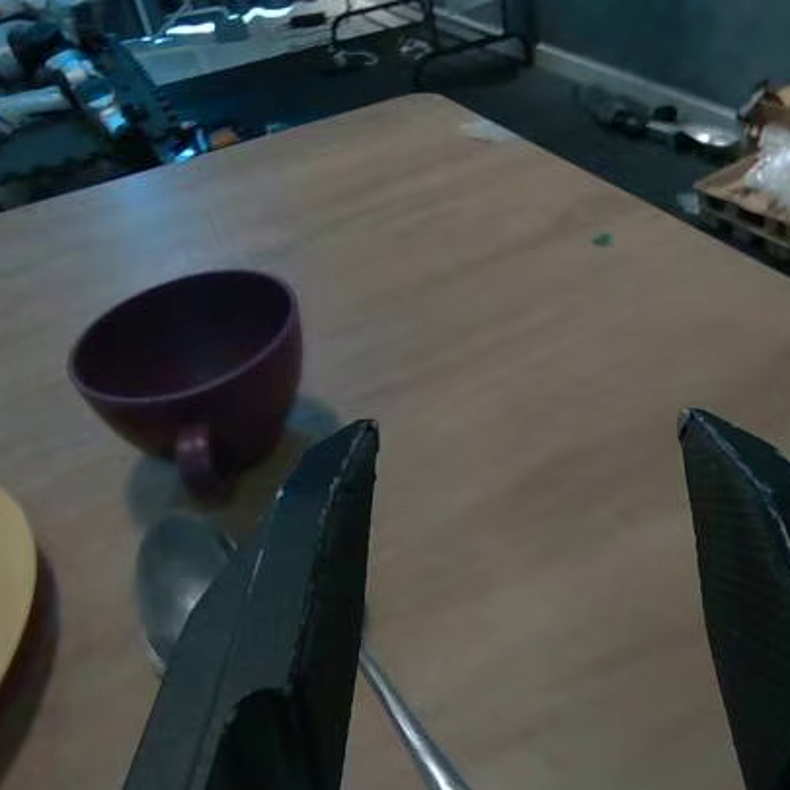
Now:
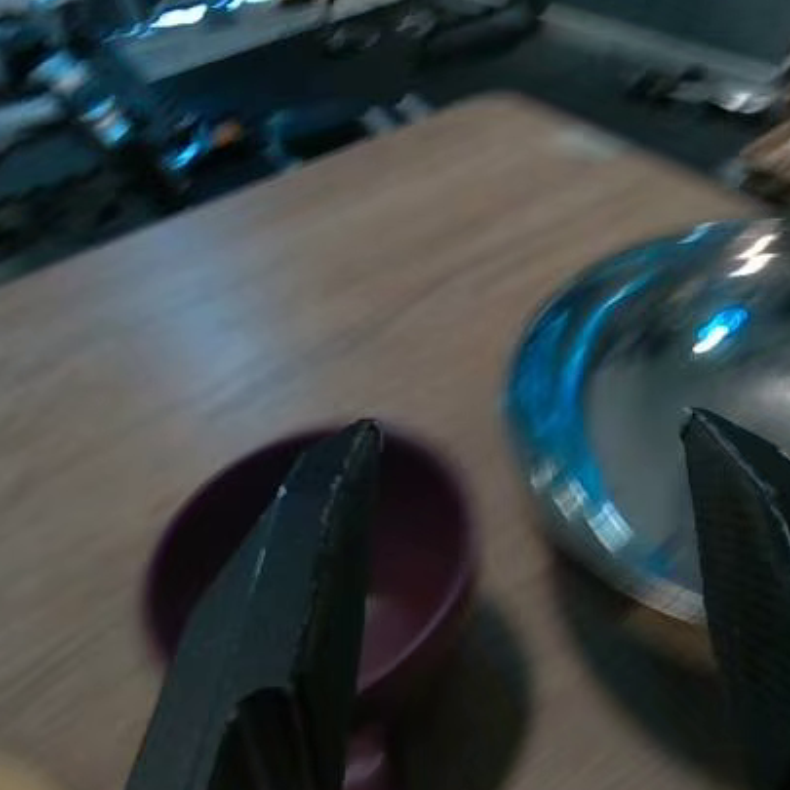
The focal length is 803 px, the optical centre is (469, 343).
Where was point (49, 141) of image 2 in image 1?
[53, 126]
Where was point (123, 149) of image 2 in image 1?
[122, 137]
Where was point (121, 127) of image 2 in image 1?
[121, 117]
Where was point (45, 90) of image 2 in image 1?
[53, 81]
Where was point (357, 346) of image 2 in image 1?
[269, 261]
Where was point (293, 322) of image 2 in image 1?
[224, 245]
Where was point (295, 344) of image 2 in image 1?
[223, 259]
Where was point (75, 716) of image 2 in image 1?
[19, 469]
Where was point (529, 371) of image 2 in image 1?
moved
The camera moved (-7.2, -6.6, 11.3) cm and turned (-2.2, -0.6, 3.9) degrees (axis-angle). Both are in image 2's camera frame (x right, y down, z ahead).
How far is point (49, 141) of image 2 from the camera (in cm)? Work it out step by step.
Same point in image 1: (53, 126)
Lens distortion: small
Corrected for the turn = (53, 126) rotated by (2.2, 0.6, -3.9) degrees = (44, 123)
Parallax in y = 123 - 141 = -18 px
Pixels from centre = 123 - 343 = -220 px
Depth = (focal length * move down - pixels from centre * move ahead) / parallax = (803 * (-6.6) - (-220) * 11.3) / (-18) = (-5299.8 - (-2486)) / (-18) = -2813.8 / (-18) = 156.3 cm
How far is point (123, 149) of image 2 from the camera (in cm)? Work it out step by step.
Same point in image 1: (122, 137)
Lens distortion: small
Corrected for the turn = (122, 137) rotated by (2.2, 0.6, -3.9) degrees = (114, 129)
Parallax in y = 129 - 149 = -20 px
Pixels from centre = 129 - 343 = -214 px
Depth = (focal length * move down - pixels from centre * move ahead) / parallax = (803 * (-6.6) - (-214) * 11.3) / (-20) = (-5299.8 - (-2418.2)) / (-20) = -2881.6 / (-20) = 144.1 cm
